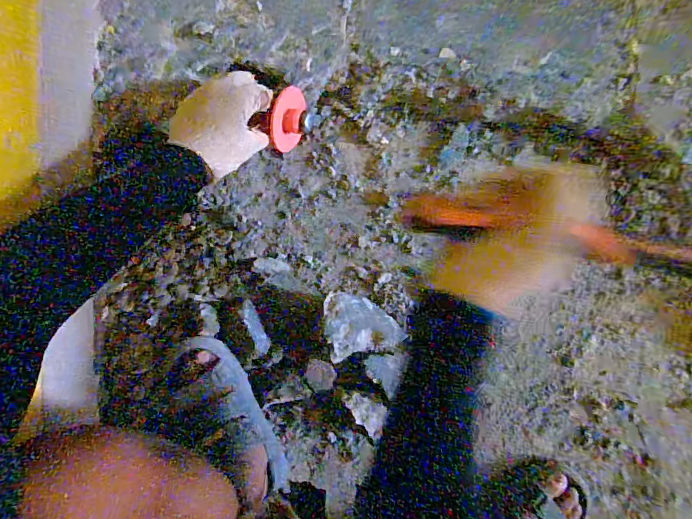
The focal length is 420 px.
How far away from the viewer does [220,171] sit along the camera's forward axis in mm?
485

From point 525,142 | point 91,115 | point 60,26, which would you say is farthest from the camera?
point 525,142

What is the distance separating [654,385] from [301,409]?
0.49m

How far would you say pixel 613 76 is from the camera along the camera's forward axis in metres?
0.56

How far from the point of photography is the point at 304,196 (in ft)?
1.99

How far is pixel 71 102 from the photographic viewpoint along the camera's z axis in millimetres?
464

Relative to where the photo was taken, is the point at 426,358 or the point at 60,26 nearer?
the point at 60,26

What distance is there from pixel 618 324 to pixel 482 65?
39.2 cm

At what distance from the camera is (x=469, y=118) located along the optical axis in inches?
23.04

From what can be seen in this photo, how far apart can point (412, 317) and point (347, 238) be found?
14.7cm

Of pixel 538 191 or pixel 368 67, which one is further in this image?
pixel 538 191

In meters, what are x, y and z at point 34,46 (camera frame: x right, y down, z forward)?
(-0.321, -0.218, 0.411)

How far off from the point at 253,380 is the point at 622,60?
0.61 meters

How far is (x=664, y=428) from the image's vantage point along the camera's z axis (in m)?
0.62

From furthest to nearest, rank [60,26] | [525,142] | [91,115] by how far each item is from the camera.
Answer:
[525,142], [91,115], [60,26]

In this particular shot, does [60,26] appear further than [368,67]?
No

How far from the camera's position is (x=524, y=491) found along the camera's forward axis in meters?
0.58

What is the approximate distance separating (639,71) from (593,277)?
0.25m

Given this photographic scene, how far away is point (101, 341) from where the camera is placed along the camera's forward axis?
0.56m

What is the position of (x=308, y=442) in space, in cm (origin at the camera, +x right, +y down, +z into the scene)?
(-5.8, 27.5, 60.5)

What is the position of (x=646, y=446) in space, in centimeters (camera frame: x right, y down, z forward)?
(40.7, 26.0, 61.7)

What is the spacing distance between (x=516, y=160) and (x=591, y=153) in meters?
0.08

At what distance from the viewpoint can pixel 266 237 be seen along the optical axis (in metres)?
0.60
